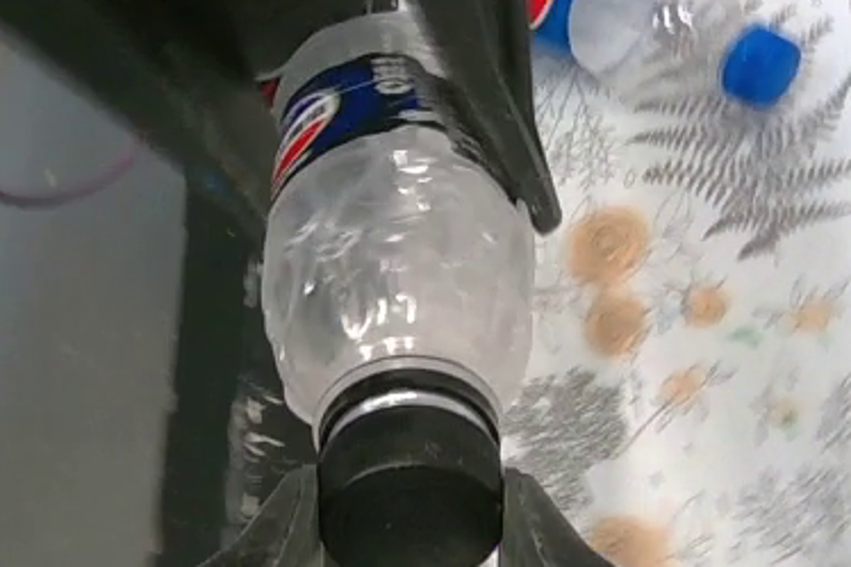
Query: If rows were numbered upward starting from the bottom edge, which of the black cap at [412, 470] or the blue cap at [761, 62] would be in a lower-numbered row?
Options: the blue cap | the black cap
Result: the black cap
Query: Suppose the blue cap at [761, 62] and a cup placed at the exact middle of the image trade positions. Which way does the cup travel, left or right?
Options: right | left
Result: right
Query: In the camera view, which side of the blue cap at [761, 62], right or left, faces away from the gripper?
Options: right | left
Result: right
